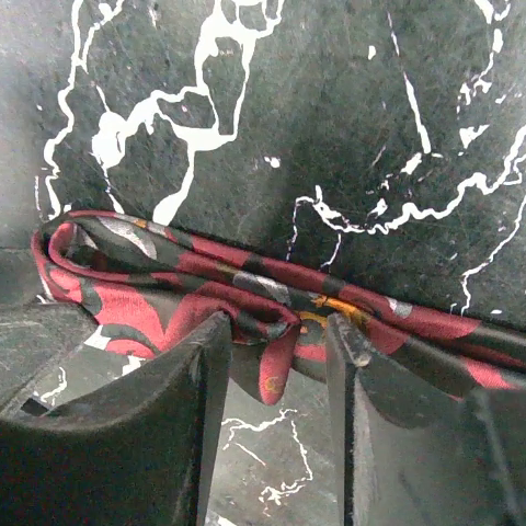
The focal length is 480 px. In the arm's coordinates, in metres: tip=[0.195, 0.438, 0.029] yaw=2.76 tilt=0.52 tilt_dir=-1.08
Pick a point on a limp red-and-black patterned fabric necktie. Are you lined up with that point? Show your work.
Limp red-and-black patterned fabric necktie: pixel (150, 276)
Spot straight below the gripper: (276, 324)
Gap right in the picture ≈ -0.044 m
Gap up in the picture ≈ 0.008 m
Picture right, in the arm's axes = (cos(yaw), sin(yaw)) = (cos(2.76), sin(2.76)) = (-0.928, 0.372)
Picture up, in the arm's axes = (-sin(yaw), cos(yaw)) = (-0.372, -0.928)
Move = gap right × picture right + gap up × picture up = -0.044 × (-0.928, 0.372) + 0.008 × (-0.372, -0.928) = (0.038, -0.024) m
Target = tip + move = (0.195, 0.438) + (0.038, -0.024) = (0.233, 0.414) m
Length of the move = √(0.038² + (-0.024)²) = 0.045 m
Lined up (within 0.02 m)? 0.045 ≥ 0.02, so no
